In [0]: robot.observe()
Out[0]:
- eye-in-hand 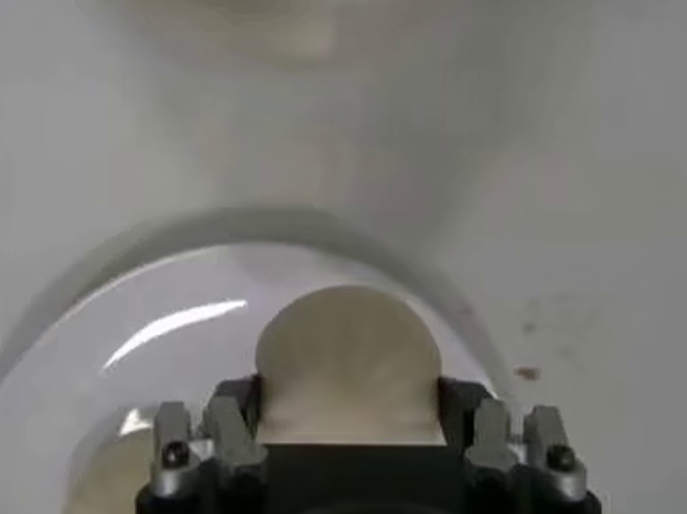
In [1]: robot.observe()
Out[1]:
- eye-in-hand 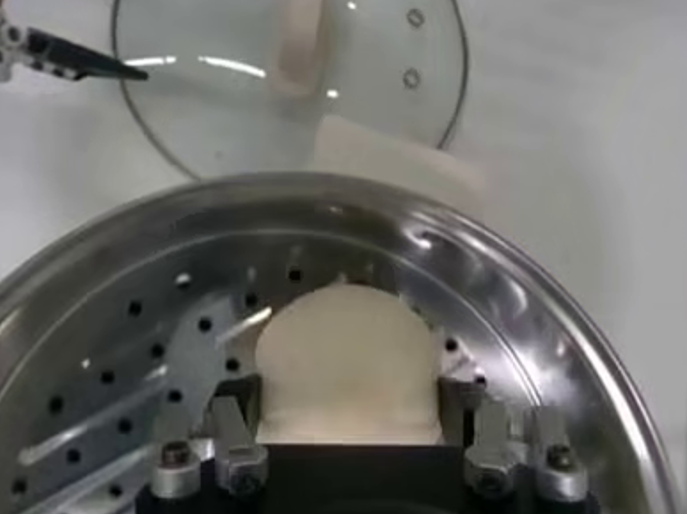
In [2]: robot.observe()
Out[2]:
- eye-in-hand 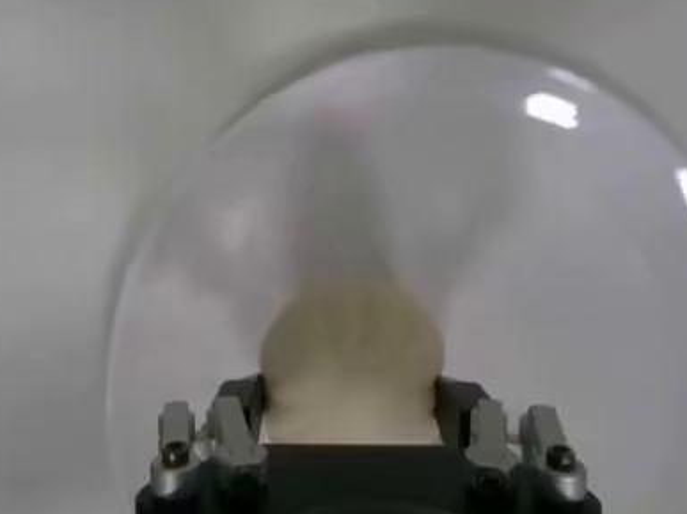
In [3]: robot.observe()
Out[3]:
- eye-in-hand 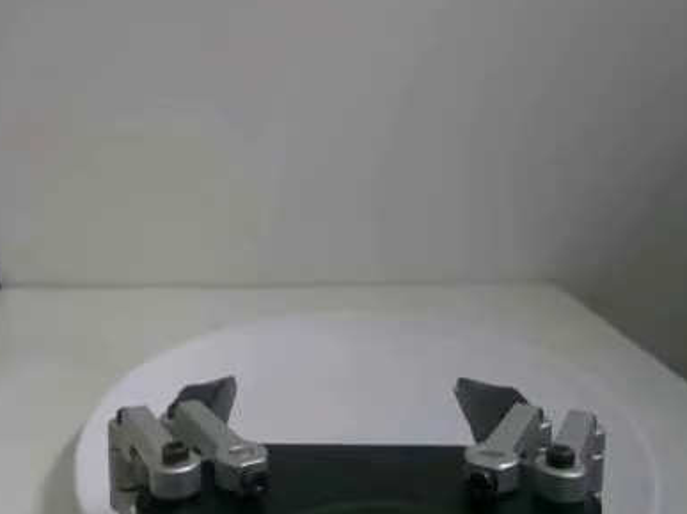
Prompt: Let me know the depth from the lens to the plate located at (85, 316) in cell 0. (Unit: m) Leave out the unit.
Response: 0.304

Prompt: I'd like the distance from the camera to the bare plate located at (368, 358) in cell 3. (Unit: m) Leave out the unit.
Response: 0.442

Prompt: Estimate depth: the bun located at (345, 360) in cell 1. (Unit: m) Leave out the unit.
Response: 0.220

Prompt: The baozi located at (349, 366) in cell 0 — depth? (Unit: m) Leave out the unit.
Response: 0.218

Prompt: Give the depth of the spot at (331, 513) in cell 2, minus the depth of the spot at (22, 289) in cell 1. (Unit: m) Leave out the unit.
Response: -0.101

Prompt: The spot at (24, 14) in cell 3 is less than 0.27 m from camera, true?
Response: nope

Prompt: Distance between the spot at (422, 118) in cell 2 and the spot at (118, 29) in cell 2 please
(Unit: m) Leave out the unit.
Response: 0.148

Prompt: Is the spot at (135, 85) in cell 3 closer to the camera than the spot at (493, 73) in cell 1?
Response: nope

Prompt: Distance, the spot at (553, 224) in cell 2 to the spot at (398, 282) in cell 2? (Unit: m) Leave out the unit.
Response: 0.081

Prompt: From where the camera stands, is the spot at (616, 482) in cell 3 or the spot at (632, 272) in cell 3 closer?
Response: spot at (616, 482) in cell 3

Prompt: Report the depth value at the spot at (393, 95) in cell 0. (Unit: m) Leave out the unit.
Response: 0.359

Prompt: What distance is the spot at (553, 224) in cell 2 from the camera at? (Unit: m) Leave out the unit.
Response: 0.289

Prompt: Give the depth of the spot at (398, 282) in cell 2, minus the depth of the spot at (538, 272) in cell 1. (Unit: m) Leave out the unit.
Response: 0.056

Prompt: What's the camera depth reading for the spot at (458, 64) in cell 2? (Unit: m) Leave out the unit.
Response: 0.268

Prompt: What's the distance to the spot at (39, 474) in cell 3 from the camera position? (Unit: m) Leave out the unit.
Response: 0.318

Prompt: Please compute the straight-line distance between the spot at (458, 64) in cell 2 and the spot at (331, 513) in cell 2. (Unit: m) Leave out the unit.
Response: 0.205

